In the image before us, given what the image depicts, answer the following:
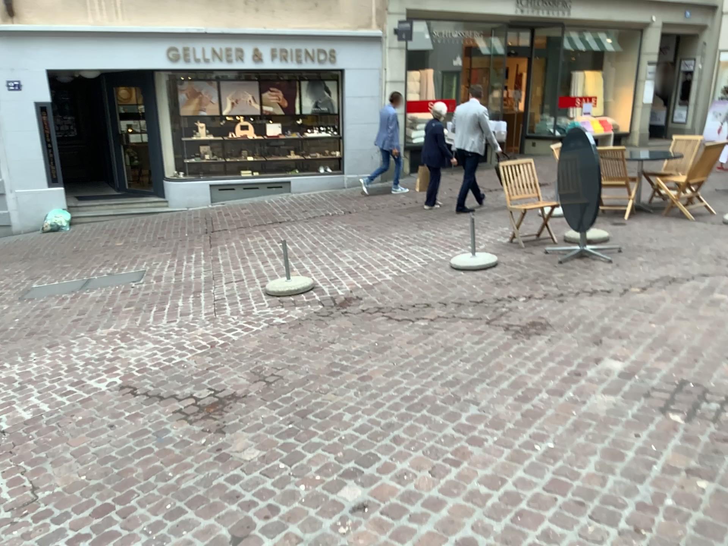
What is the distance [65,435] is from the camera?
3.23m

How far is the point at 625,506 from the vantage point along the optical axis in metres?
2.17

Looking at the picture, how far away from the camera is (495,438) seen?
2711mm

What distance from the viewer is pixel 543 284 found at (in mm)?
4938

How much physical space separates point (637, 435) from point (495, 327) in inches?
61.0

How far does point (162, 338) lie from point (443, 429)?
2656mm

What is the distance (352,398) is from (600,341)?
5.25ft

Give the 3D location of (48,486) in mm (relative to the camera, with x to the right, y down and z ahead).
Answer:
(-1412, 972, 2729)

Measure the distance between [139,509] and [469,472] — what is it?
1370mm

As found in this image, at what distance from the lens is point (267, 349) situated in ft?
13.6

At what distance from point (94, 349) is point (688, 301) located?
439 centimetres

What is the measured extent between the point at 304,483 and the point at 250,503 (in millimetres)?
236

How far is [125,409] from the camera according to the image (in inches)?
136

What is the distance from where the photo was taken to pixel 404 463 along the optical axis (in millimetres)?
2586

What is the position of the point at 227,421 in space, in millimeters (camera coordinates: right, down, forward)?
(-691, 782, 3168)

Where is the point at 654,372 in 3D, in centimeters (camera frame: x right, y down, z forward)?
(159, 53, 320)

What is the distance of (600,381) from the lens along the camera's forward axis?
10.4ft

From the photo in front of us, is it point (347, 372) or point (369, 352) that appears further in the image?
point (369, 352)

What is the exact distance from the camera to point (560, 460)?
2.50 meters
